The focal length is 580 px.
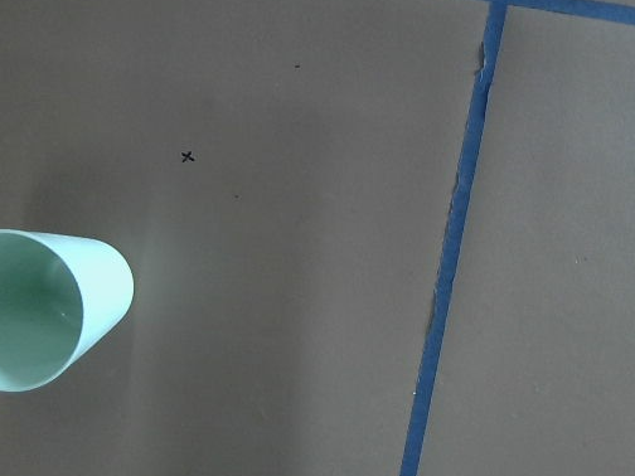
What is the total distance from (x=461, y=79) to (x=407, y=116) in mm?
38

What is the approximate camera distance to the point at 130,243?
35.9 cm

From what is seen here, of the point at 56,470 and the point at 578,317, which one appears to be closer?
the point at 578,317

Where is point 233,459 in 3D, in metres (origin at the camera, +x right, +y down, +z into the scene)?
(-0.051, 0.136, 0.363)

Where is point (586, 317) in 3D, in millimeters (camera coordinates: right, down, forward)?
(160, 48, 339)

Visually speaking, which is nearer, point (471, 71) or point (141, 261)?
point (471, 71)

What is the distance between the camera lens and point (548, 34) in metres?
0.33

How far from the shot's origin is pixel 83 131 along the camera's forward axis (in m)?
0.36

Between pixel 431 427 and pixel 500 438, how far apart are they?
42 millimetres

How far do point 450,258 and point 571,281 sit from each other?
0.238 ft

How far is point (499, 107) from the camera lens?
1.099ft

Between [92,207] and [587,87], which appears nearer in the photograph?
[587,87]

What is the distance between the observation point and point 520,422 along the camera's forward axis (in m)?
0.35

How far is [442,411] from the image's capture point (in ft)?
1.15

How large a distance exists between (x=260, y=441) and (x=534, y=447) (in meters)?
0.17

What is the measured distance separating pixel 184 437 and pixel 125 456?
1.55 inches

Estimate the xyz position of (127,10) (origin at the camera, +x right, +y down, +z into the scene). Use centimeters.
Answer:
(-11.2, -13.5, 34.9)

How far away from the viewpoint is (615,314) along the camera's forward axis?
33.8 cm

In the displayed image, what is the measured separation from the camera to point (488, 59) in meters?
0.33

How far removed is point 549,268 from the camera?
339 mm

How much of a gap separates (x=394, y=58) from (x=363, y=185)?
0.08 meters
